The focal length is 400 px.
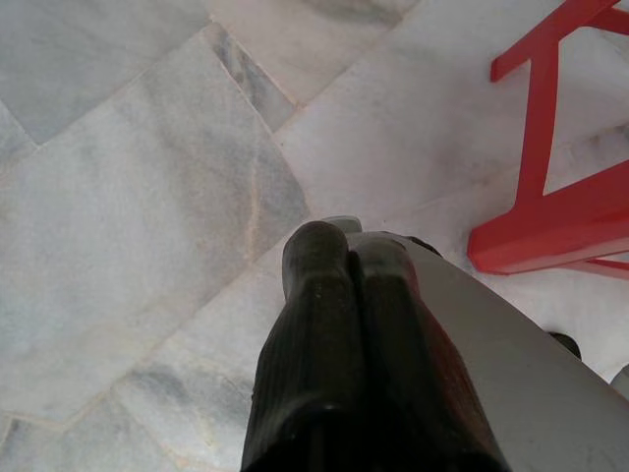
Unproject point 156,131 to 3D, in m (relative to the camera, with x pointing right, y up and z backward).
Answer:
(-0.234, 0.152, -0.570)

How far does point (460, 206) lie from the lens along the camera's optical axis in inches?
22.31

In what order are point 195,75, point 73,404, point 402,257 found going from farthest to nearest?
point 195,75 > point 73,404 > point 402,257

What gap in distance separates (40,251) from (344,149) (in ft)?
1.458

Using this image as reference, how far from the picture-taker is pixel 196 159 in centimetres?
56.5

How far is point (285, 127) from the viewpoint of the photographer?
1.885 ft

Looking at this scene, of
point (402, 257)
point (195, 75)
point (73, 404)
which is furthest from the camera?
point (195, 75)

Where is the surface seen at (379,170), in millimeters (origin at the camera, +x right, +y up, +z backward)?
(90, 94, -570)

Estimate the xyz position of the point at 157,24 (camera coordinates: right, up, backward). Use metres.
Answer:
(-0.243, 0.321, -0.591)

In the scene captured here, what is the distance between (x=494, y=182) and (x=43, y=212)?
64.5 centimetres

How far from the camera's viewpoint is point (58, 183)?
0.555 m

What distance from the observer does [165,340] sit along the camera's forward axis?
0.528 m

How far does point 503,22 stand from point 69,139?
0.680 metres

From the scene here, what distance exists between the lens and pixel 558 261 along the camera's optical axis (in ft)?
1.379

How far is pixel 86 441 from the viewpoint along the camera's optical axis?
51.2cm

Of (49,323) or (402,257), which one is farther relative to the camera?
(49,323)

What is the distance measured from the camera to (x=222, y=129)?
1.876 ft

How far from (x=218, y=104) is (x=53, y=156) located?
24.8 centimetres

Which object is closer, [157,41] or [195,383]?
[195,383]

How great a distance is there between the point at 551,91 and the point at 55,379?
72.1cm

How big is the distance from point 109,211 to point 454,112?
0.520 m

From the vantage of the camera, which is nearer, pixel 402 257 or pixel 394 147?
pixel 402 257

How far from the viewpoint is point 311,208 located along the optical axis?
0.558 metres
